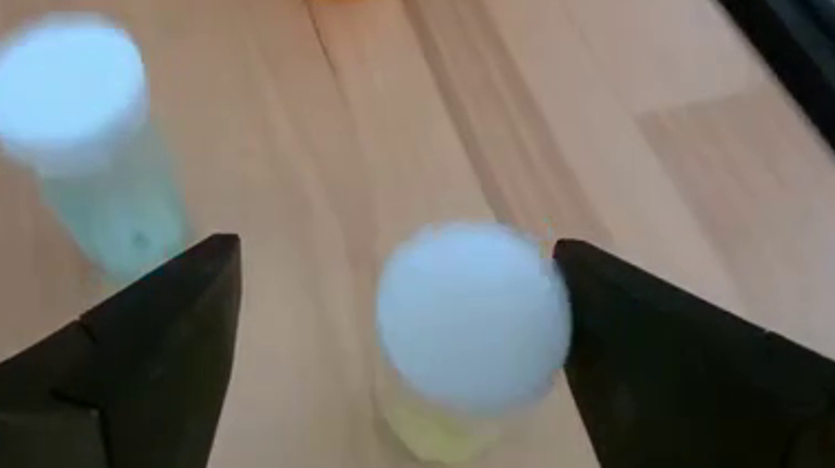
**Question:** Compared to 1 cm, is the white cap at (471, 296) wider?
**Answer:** yes

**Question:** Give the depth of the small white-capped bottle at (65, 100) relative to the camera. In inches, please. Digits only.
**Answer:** 4.5

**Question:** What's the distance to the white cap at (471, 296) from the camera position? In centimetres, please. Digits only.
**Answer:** 9.4

